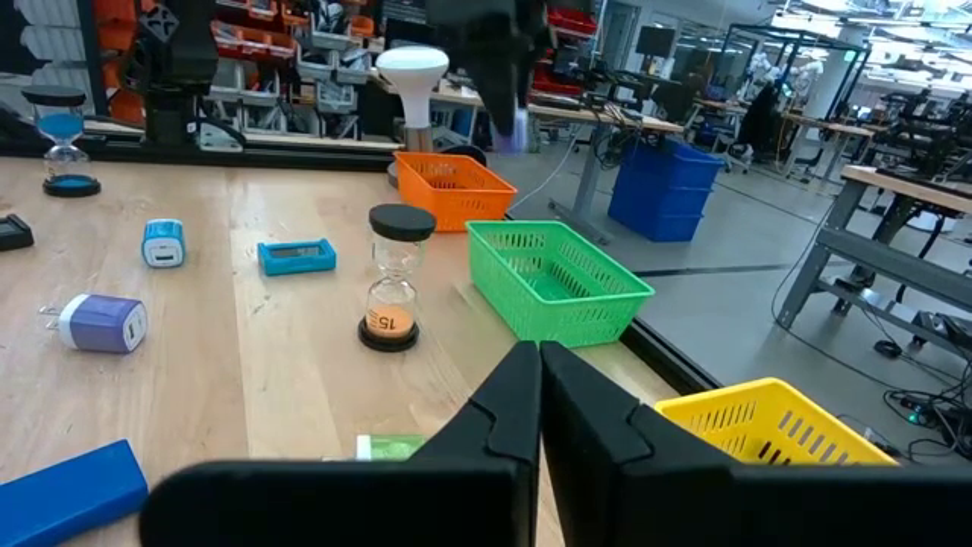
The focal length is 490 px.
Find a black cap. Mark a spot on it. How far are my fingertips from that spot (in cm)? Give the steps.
Where the fingertips would meet: pixel (535, 361), depth ~ 10.9 cm
Black cap: pixel (403, 222), depth ~ 33.7 cm
Ahead = object depth - fingertip depth = 33.7 - 10.9 = 22.8 cm
Right of the fingertips ~ -6.8 cm
Down from the fingertips ~ -5.6 cm
Distance = sqrt(ahead**2 + right**2 + down**2) = sqrt(22.8**2 + (-6.8)**2 + (-5.6)**2) = 24.4 cm
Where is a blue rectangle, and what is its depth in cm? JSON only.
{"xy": [85, 493], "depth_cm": 21.5}
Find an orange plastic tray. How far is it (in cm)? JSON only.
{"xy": [450, 195], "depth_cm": 57.4}
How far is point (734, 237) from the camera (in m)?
3.827
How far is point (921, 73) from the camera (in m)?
4.239
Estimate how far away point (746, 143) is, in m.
5.052
